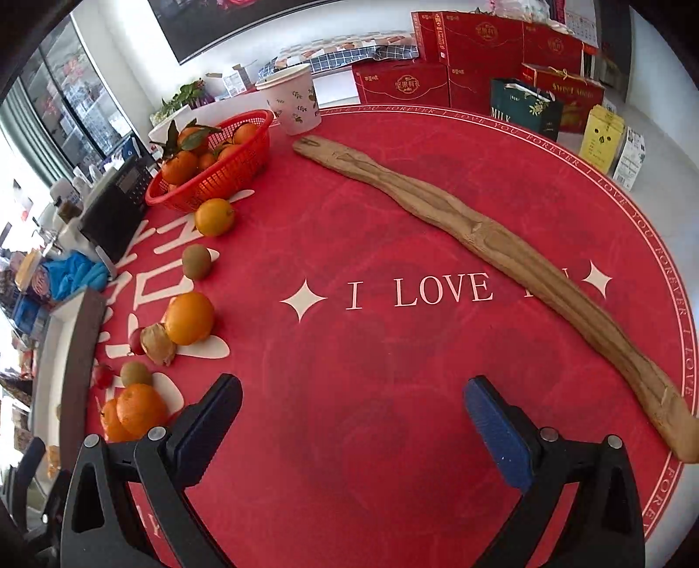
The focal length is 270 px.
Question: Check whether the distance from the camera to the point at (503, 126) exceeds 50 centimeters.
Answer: nope

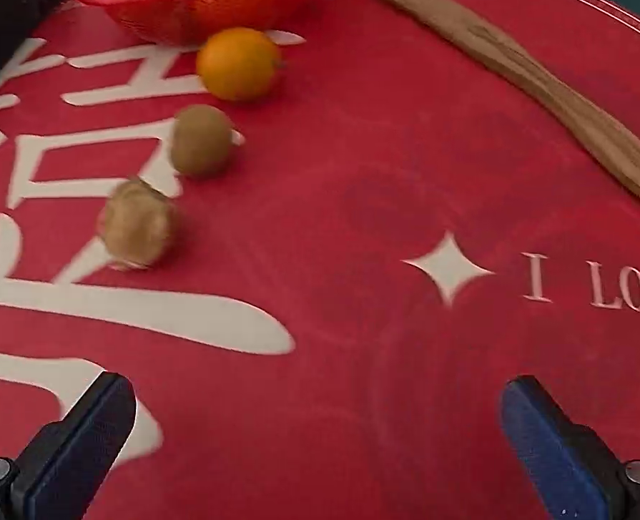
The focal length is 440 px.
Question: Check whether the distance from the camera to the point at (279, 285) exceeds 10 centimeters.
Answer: yep

